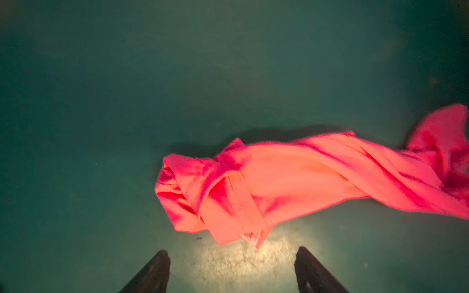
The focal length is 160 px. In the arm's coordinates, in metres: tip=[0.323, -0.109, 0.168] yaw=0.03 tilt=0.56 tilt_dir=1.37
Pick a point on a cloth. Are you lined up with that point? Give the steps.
Cloth: at (232, 194)
Going straight down, the gripper lands at: (217, 210)
Gap right in the picture ≈ 0.020 m
Gap up in the picture ≈ 0.017 m
Picture right, in the arm's axes = (cos(yaw), sin(yaw)) = (cos(0.03), sin(0.03)) = (1.000, 0.030)
Picture up, in the arm's axes = (-sin(yaw), cos(yaw)) = (-0.030, 1.000)
Move = gap right × picture right + gap up × picture up = 0.020 × (1.000, 0.030) + 0.017 × (-0.030, 1.000) = (0.019, 0.018) m
Goal = tip + move = (0.323, -0.109) + (0.019, 0.018) = (0.342, -0.091) m
Length of the move = √(0.019² + 0.018²) = 0.026 m
Lined up (within 0.02 m)? 0.026 ≥ 0.02, so no
